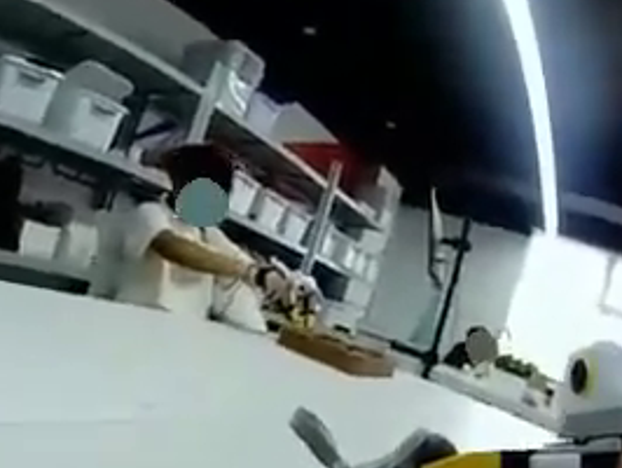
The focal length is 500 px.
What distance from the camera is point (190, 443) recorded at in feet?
0.81

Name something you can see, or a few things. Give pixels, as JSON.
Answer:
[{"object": "person", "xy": [185, 246]}]

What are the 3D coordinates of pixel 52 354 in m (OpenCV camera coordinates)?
(-0.171, 0.077, 0.290)

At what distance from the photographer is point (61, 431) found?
7.98 inches

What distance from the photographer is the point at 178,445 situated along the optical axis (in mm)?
239

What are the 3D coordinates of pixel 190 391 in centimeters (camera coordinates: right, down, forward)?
(-8.2, 10.8, 32.1)

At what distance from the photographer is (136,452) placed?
0.699 feet

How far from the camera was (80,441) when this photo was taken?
0.664 feet

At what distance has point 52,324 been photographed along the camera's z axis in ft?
1.14

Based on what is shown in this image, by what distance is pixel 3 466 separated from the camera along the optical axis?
0.15 meters

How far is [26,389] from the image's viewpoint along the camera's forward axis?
227mm
